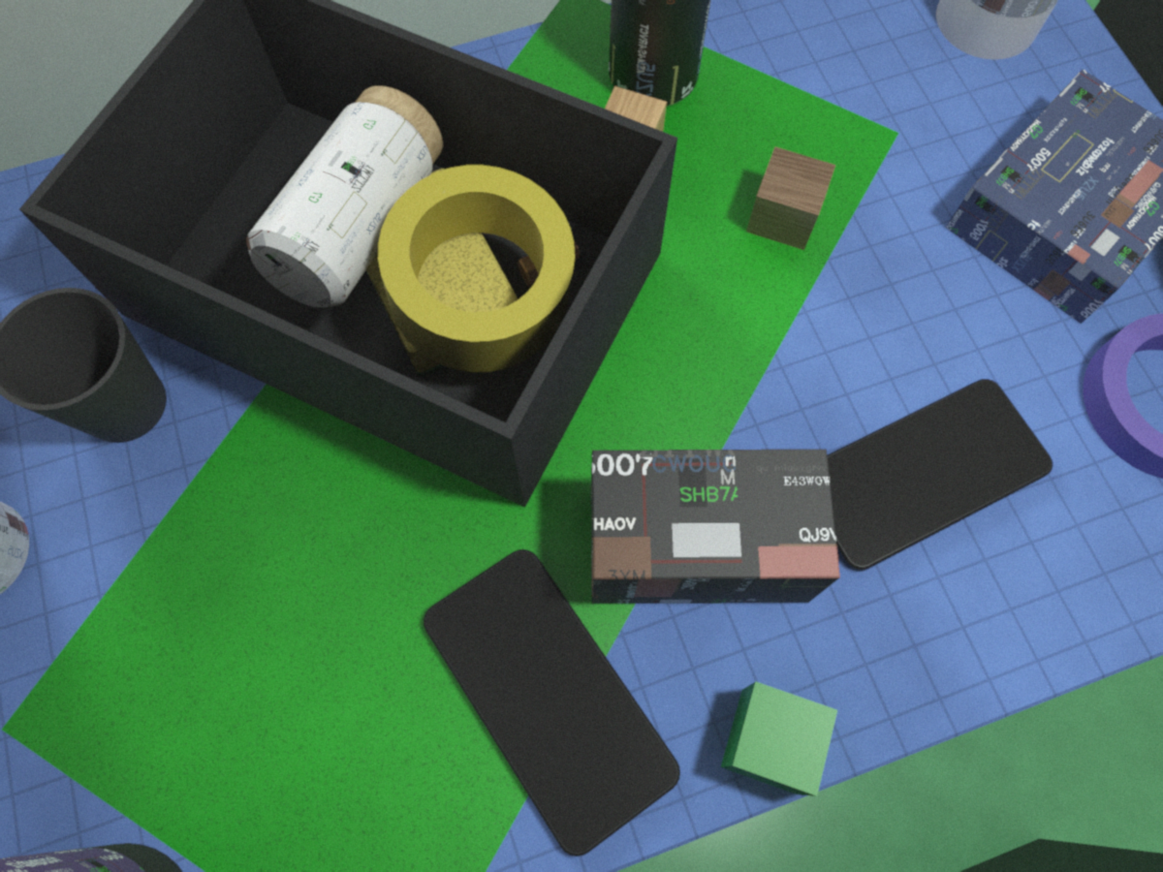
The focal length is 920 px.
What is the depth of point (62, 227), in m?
0.49
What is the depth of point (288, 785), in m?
0.51
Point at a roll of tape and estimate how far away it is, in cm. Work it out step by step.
Position in the image: (469, 212)
Endpoints: (476, 166), (476, 371)
Size in the image = 371 − 166 = 205 px
Real size ≈ 12.0 cm
Distance = focal length × real size / size in the image = 920 × 12.0 / 205 = 53.9 cm
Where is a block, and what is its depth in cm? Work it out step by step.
Position in the image: (790, 198)
Endpoints: (776, 240), (804, 156)
Size in the image = √((804 − 776)² + (240 − 156)²) = 89 px
Real size ≈ 5.7 cm
Distance = focal length × real size / size in the image = 920 × 5.7 / 89 = 58.9 cm
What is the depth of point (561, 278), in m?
0.52
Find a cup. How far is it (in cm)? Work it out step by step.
Position in the image: (73, 358)
Endpoints: (60, 421), (109, 301)
Size in the image = √((109 − 60)² + (421 − 301)²) = 130 px
Real size ≈ 7.3 cm
Distance = focal length × real size / size in the image = 920 × 7.3 / 130 = 51.7 cm
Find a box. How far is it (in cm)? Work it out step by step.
Position in the image: (1072, 198)
Endpoints: (1018, 279), (1141, 106)
Size in the image = √((1141 − 1018)² + (279 − 106)²) = 212 px
Real size ≈ 14.0 cm
Distance = focal length × real size / size in the image = 920 × 14.0 / 212 = 60.8 cm
